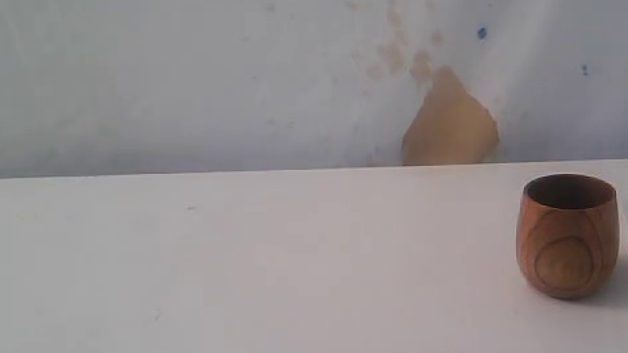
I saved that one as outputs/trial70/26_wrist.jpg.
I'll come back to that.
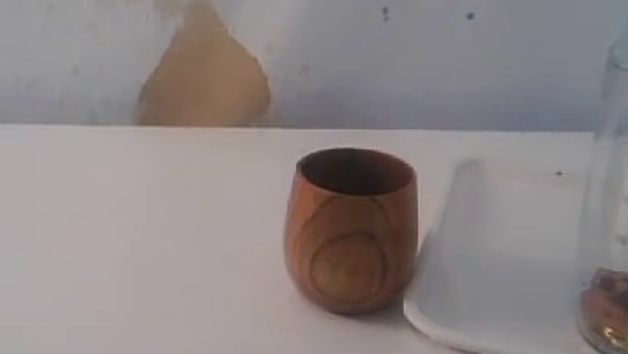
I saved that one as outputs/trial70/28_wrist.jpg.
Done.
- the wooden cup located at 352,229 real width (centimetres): 6
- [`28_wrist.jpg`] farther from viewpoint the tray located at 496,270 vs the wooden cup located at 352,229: tray
